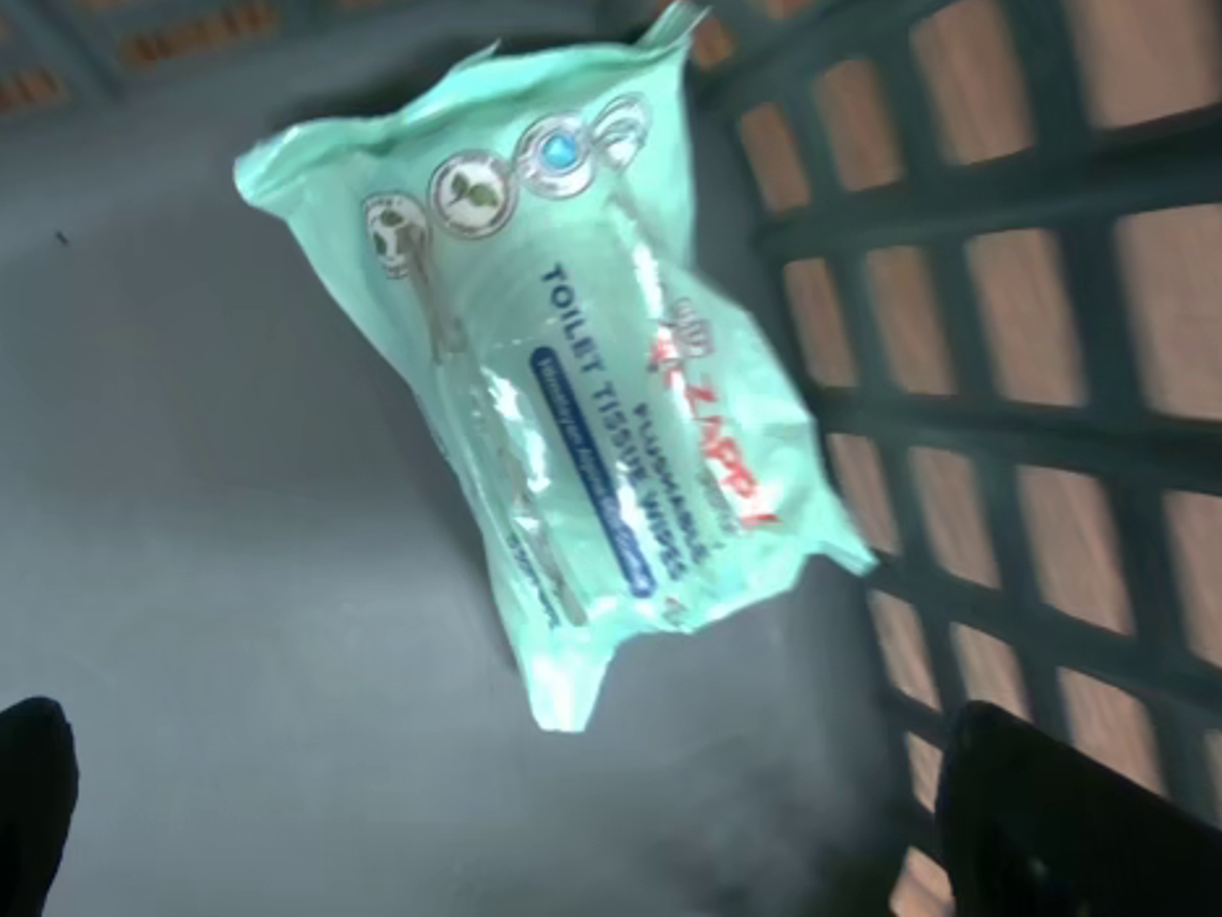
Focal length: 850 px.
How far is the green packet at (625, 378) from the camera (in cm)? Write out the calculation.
Actual span ≈ 11.0 cm
Edge pixels: (453, 72), (751, 602)
Span in the image = √((751 - 453)² + (602 - 72)²) = 608 px
Distance from the camera = focal length × actual span / span in the image = 850 × 11.0 / 608 = 15.4 cm
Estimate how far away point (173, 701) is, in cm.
17.9
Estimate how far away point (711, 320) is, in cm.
15.4
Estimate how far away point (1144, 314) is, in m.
0.100
